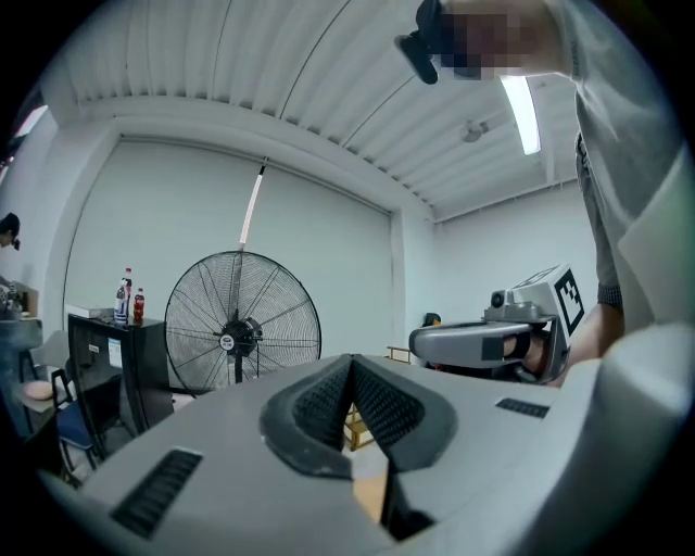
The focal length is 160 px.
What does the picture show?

A fisheye view past a gripper's dark jaws into a white-walled room with a large black fan, a dark cabinet with bottles on top, and a person on the right with another handheld device.

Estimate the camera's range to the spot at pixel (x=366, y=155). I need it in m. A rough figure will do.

1.5

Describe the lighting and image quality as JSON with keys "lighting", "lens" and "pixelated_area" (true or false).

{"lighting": "indoor, with a bright ceiling light", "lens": "fisheye with dark corners", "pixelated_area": true}

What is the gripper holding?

Nothing that can be clearly seen.

